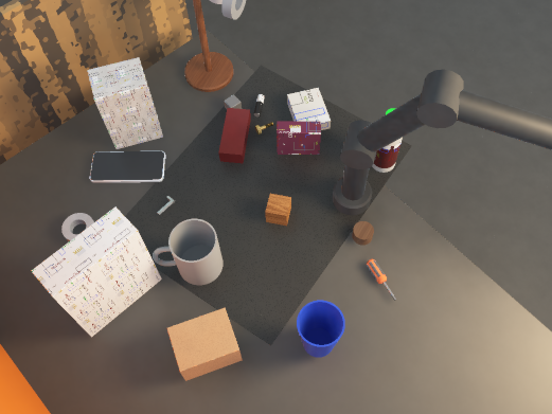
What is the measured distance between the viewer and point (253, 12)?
242.6 centimetres

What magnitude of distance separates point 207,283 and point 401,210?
0.40 metres

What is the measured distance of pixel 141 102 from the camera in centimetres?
121.5

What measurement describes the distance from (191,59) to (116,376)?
2.300ft

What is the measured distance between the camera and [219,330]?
1.06 metres

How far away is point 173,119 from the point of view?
4.431 ft

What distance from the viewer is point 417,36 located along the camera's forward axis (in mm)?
2352

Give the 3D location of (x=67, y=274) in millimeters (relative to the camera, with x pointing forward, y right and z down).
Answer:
(959, -316, 103)

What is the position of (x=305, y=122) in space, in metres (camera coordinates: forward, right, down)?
(1.243, 0.058, -0.166)

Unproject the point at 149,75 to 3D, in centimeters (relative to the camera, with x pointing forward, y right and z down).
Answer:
(140.8, -27.9, -29.0)

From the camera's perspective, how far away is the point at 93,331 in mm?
1118

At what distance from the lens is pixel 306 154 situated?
1.30 m

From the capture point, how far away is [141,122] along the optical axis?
1.27 m

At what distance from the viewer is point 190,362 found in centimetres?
103.4

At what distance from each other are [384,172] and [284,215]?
9.34 inches
